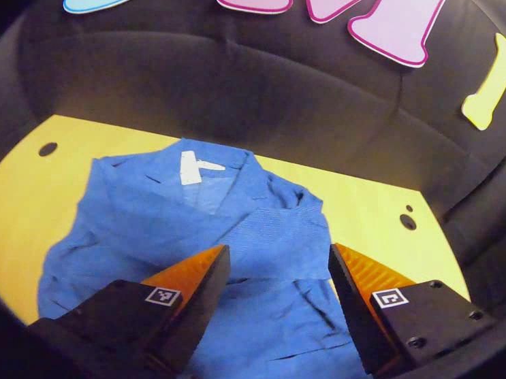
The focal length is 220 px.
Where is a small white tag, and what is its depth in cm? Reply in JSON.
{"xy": [190, 164], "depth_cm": 38.8}
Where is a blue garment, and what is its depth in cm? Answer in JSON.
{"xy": [151, 220], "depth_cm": 28.7}
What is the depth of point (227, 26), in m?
0.25
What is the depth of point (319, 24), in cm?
23.9
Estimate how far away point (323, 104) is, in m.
0.35
